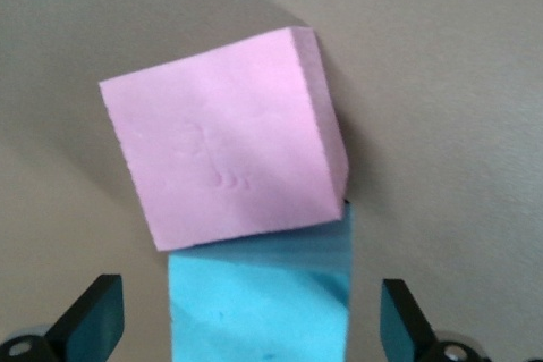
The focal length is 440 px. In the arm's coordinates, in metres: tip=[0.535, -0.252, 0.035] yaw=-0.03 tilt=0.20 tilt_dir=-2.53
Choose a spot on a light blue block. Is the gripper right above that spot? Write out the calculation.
Light blue block: pixel (260, 318)
Spot straight below the gripper: (252, 301)
Error right in the picture ≈ 0.006 m
Error up in the picture ≈ 0.004 m
Picture right, in the arm's axes = (cos(yaw), sin(yaw)) = (cos(-0.03), sin(-0.03)) = (1.000, -0.030)
Picture up, in the arm's axes = (-sin(yaw), cos(yaw)) = (0.030, 1.000)
Move = error right * picture right + error up * picture up = 0.006 * (1.000, -0.030) + 0.004 * (0.030, 1.000) = (0.006, 0.004) m
Goal = tip + move = (0.535, -0.252) + (0.006, 0.004) = (0.541, -0.248) m
Length of the move = sqrt(0.006^2 + 0.004^2) = 0.007 m
Lined up (within 0.02 m)? 0.007 < 0.02, so yes
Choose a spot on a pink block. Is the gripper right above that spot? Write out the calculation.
Pink block: pixel (226, 136)
Spot straight below the gripper: (252, 301)
Error right in the picture ≈ -0.002 m
Error up in the picture ≈ 0.067 m
Picture right, in the arm's axes = (cos(yaw), sin(yaw)) = (cos(-0.03), sin(-0.03)) = (1.000, -0.030)
Picture up, in the arm's axes = (-sin(yaw), cos(yaw)) = (0.030, 1.000)
Move = error right * picture right + error up * picture up = -0.002 * (1.000, -0.030) + 0.067 * (0.030, 1.000) = (0.000, 0.067) m
Goal = tip + move = (0.535, -0.252) + (0.000, 0.067) = (0.535, -0.185) m
Length of the move = sqrt(0.000^2 + 0.067^2) = 0.067 m
Lined up (within 0.02 m)? 0.067 >= 0.02, so no
